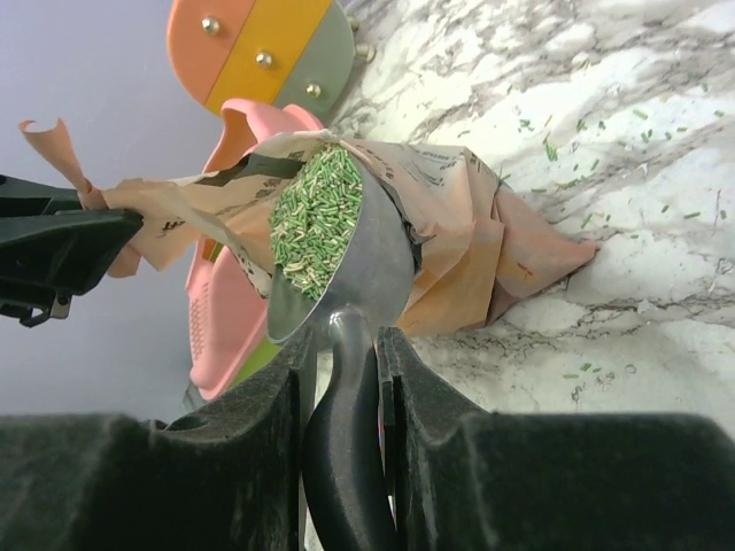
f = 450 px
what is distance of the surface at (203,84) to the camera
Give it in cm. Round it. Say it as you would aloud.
Sixty-two centimetres

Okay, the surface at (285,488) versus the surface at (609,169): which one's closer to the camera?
The surface at (285,488)

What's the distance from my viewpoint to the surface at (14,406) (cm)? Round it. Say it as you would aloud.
Seventy-five centimetres

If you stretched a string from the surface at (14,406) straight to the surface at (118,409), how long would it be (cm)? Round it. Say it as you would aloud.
Sixteen centimetres

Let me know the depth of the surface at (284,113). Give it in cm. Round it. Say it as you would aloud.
Fifty-five centimetres

